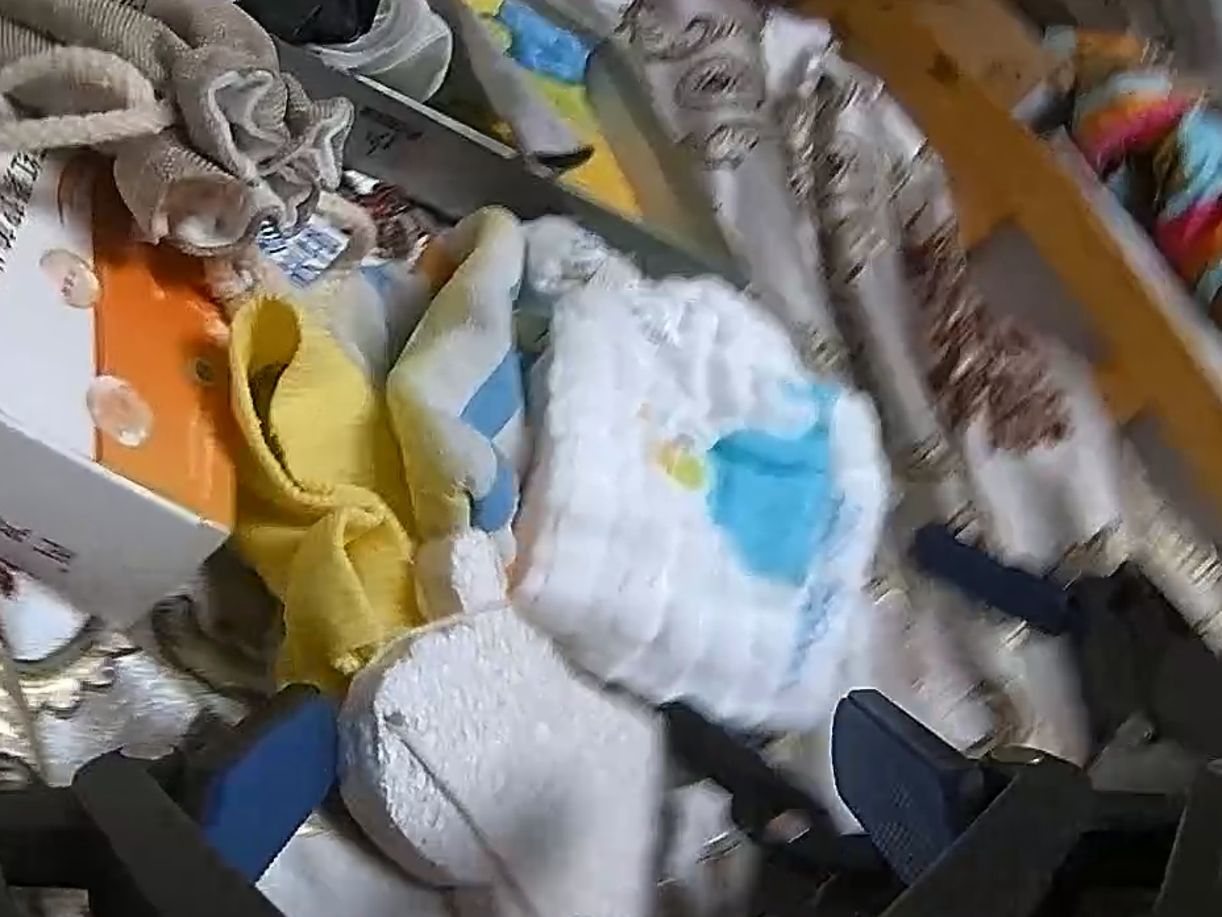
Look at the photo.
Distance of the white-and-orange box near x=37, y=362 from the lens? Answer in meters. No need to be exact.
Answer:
approx. 0.14 meters
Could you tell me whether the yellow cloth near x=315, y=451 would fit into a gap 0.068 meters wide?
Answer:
yes
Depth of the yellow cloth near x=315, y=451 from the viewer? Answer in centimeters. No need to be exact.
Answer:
approx. 17 centimeters
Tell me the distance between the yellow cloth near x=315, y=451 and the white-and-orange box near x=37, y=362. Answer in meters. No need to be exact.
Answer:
approx. 0.05 meters
